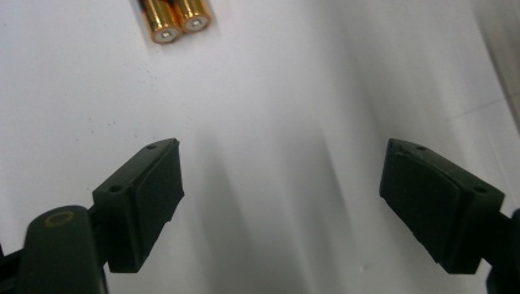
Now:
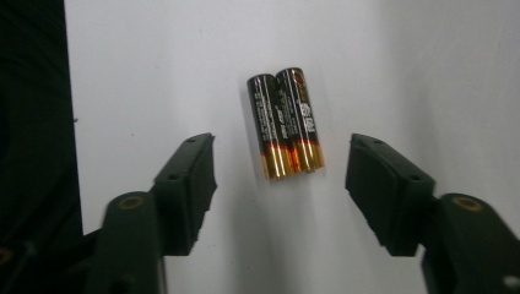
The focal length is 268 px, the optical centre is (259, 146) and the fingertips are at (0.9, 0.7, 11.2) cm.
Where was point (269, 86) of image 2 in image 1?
out of view
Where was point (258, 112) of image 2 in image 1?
out of view
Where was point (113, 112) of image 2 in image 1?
out of view
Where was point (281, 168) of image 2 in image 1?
[162, 20]
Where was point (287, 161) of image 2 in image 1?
[169, 13]
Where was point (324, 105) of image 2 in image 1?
out of view
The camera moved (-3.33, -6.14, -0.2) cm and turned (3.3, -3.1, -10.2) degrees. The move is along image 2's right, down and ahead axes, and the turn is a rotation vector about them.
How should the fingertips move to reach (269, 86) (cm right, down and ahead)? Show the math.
In image 1: out of view, so can't triangulate
Depth by eye ≈ 12.5 cm
Right of the camera = (x - centre x) × depth / focal length = (269 - 259) × 12.5 / 268 = 0.5 cm
Down from the camera = (y - centre y) × depth / focal length = (86 - 146) × 12.5 / 268 = -2.8 cm
Offset = (right, down, depth) - fingertips = (0.5, -2.8, 12.5) - (0.9, 0.7, 11.2) = (-0.4, -3.5, 1.3) cm
If I closed now, would that point be between the fingertips? no
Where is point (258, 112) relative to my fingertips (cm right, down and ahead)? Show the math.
In image 1: out of view, so can't triangulate
Depth by eye ≈ 12.4 cm
Right of the camera = (x - centre x) × depth / focal length = (258 - 259) × 12.4 / 268 = 0.0 cm
Down from the camera = (y - centre y) × depth / focal length = (112 - 146) × 12.4 / 268 = -1.6 cm
Offset = (right, down, depth) - fingertips = (0.0, -1.6, 12.4) - (0.9, 0.7, 11.2) = (-0.9, -2.3, 1.2) cm
If I closed now, would that point be between the fingertips? no
